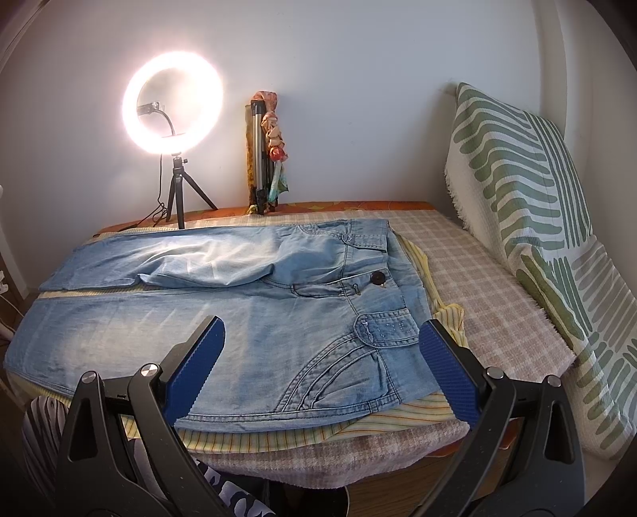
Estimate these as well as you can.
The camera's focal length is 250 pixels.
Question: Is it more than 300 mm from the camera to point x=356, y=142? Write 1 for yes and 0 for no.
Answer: 1

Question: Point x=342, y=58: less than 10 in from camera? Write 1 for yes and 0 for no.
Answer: 0

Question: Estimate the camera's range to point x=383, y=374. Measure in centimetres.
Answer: 25.1 cm

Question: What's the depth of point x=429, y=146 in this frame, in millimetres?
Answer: 723 mm

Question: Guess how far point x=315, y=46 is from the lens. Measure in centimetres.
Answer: 51.0 cm

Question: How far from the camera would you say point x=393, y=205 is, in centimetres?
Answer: 75.8 cm

